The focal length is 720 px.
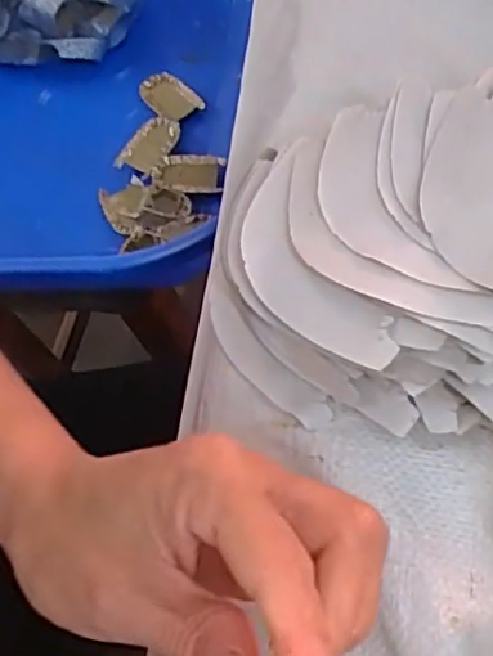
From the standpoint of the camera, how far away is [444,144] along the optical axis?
0.290 m

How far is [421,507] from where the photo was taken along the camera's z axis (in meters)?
0.271

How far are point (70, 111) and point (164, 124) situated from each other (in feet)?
0.394

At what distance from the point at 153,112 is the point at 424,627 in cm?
58.5

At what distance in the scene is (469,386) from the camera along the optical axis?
0.263 meters

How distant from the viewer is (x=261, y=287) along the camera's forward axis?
0.950ft

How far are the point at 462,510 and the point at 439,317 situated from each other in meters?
0.078

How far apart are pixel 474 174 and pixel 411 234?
0.121 feet

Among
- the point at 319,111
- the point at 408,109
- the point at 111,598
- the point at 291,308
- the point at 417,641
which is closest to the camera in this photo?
the point at 111,598

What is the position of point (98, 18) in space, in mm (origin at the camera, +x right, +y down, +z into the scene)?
(-145, -311, 733)

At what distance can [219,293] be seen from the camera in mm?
327

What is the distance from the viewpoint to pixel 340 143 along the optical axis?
31.9 cm

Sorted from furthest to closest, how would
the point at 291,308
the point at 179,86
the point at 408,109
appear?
the point at 179,86 > the point at 408,109 > the point at 291,308

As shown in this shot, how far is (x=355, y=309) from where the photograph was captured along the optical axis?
268mm

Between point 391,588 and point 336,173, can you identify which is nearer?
point 391,588

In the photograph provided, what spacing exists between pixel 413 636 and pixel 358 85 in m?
0.253

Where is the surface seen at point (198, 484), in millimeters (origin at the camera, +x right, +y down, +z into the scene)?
(-12, 43, 208)

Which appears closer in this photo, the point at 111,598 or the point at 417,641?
the point at 111,598

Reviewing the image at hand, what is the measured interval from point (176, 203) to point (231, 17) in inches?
10.82

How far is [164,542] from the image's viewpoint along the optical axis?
21.4cm

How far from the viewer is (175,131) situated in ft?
2.276

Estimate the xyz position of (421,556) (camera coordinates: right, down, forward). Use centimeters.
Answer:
(6.4, 8.2, 25.8)

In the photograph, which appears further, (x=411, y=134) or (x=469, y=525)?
(x=411, y=134)
